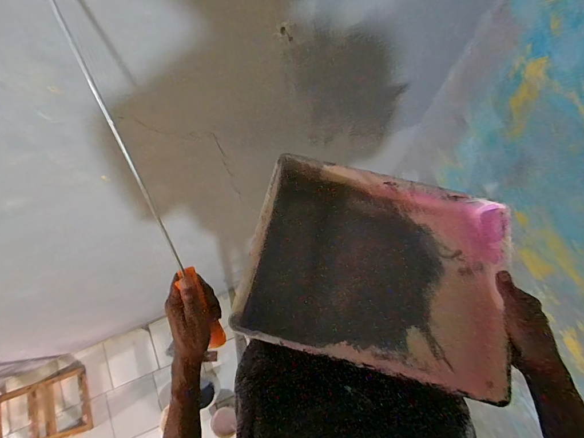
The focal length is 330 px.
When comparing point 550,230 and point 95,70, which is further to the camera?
point 550,230

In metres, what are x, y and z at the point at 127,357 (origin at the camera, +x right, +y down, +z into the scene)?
(-1.154, 0.969, 2.274)

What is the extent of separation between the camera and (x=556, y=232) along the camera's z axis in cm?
78.4

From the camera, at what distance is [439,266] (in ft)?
1.68

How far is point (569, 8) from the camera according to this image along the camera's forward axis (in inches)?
23.79

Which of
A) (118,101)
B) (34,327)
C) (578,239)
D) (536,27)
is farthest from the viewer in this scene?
(34,327)

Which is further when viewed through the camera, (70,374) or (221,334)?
(70,374)

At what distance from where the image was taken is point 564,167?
2.354 ft

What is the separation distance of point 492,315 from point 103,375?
2532mm

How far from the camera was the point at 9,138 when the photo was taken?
165.2 cm

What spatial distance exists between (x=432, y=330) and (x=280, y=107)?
497 millimetres

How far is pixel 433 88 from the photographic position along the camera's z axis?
0.96 metres

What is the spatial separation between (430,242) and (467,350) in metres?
0.16

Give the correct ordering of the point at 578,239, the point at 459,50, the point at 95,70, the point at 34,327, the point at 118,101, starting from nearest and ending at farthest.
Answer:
the point at 95,70, the point at 118,101, the point at 578,239, the point at 459,50, the point at 34,327

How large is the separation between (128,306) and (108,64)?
2170mm

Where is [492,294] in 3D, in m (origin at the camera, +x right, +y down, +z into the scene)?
(0.274, 0.103, 0.473)

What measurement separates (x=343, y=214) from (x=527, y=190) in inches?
21.51

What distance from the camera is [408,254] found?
0.53 metres

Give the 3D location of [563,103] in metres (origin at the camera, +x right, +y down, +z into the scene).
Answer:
(0.528, -0.226, 0.678)

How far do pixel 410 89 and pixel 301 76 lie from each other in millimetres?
511

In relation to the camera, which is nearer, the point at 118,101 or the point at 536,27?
the point at 118,101

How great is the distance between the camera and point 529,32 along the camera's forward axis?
68.2 centimetres

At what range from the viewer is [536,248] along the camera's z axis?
0.84 m
